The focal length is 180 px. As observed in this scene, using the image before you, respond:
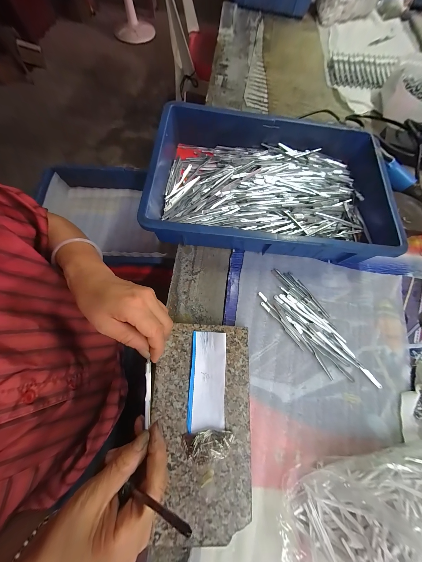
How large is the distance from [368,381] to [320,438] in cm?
12.0

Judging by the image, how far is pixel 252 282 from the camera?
33.3 cm

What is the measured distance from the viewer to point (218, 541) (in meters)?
0.20

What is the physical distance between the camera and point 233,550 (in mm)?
220

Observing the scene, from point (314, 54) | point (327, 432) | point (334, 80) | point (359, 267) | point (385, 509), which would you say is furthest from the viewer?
point (314, 54)

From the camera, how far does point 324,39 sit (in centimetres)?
61.6

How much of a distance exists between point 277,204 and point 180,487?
17.73 inches

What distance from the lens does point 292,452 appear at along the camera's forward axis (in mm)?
259

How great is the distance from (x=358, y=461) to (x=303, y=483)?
80 millimetres

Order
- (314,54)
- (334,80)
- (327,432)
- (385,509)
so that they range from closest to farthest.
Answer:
(385,509) → (327,432) → (334,80) → (314,54)

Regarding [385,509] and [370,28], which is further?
[370,28]

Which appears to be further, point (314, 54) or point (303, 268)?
point (314, 54)

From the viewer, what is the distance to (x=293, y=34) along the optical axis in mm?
624

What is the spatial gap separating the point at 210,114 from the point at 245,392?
1.657ft

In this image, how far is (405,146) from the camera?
0.44 m

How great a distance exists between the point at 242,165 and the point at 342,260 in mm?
276

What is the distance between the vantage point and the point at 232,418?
24.2cm

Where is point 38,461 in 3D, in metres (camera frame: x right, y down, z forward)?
(-0.191, 0.201, 0.201)

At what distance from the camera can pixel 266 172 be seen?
0.37 m

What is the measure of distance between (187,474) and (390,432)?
0.31 m

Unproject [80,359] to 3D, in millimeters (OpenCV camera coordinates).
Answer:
(-201, 121, 278)

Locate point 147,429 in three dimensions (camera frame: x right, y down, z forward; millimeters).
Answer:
(-64, 150, 182)

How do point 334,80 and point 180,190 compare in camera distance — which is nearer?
point 180,190
